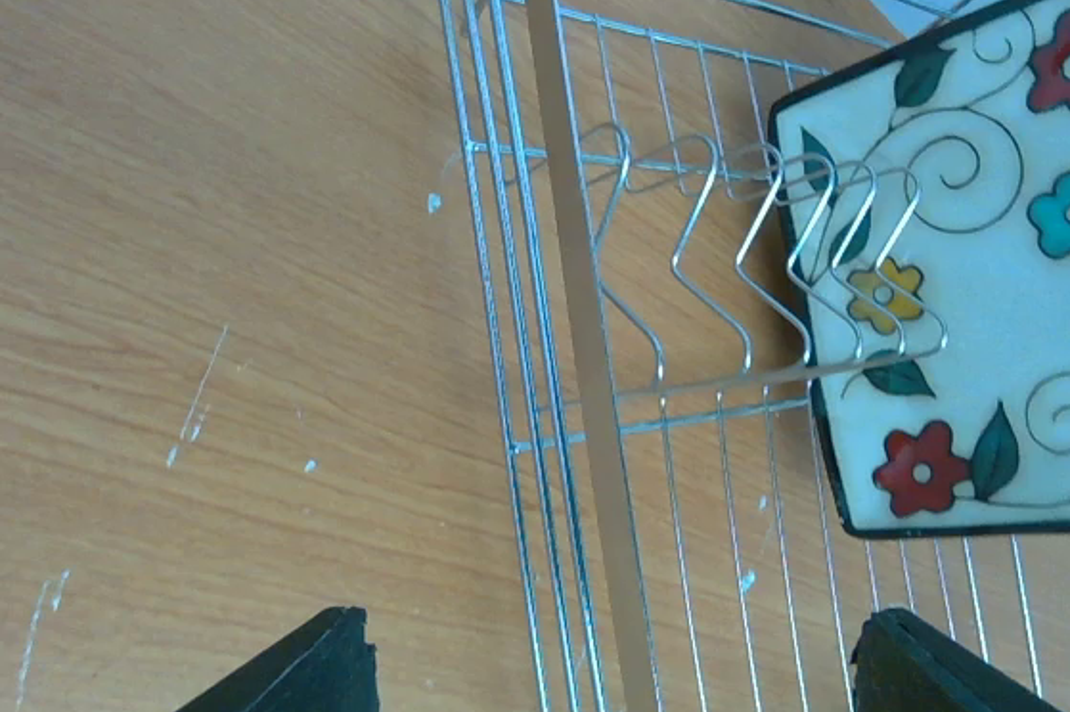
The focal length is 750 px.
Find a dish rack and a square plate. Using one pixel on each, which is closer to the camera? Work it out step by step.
Dish rack: at (695, 619), depth ≈ 33.3 cm
Square plate: at (1053, 121), depth ≈ 29.1 cm
Compare the depths: 29.1 < 33.3
Closer: square plate
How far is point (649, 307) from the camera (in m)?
0.34
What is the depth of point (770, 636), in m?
0.36
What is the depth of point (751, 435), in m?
0.37
